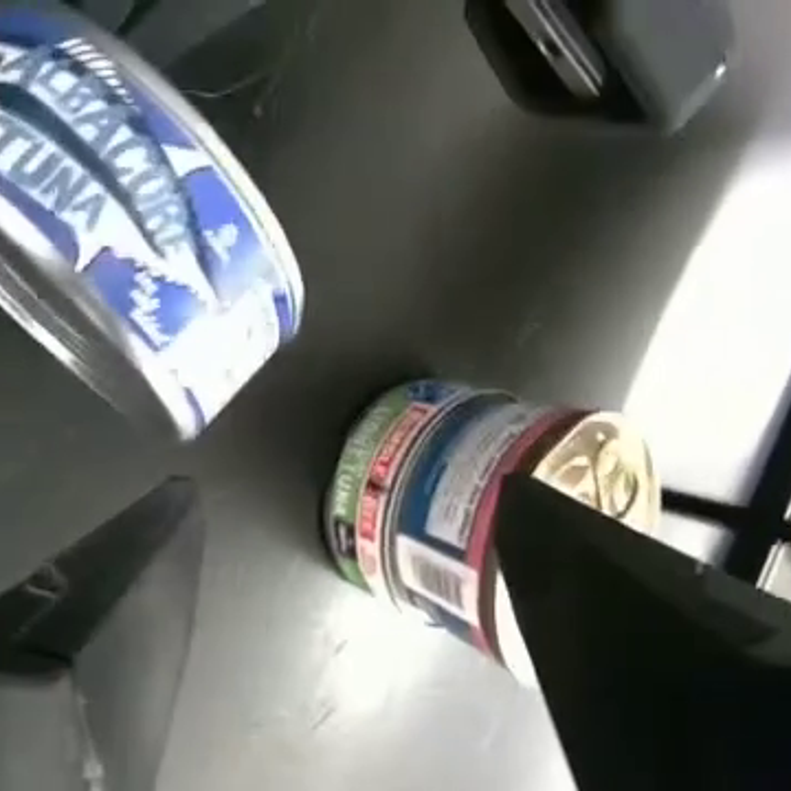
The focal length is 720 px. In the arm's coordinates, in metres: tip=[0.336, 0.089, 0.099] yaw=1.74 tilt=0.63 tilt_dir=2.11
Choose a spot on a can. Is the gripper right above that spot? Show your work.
Can: pixel (73, 183)
Spot straight below the gripper: (120, 412)
Error right in the image ~ -0.035 m
Error up in the image ~ 0.048 m
Image right, in the arm's axes = (cos(yaw), sin(yaw)) = (cos(1.74), sin(1.74)) = (-0.168, 0.986)
Image up, in the arm's axes = (-sin(yaw), cos(yaw)) = (-0.986, -0.168)
Move = error right * image right + error up * image up = -0.035 * (-0.168, 0.986) + 0.048 * (-0.986, -0.168) = (-0.041, -0.043) m
Goal = tip + move = (0.336, 0.089) + (-0.041, -0.043) = (0.295, 0.046) m
Distance to move = sqrt((-0.041)**2 + (-0.043)**2) = 0.059 m
Lined up (within 0.02 m)? 0.059 >= 0.02, so no
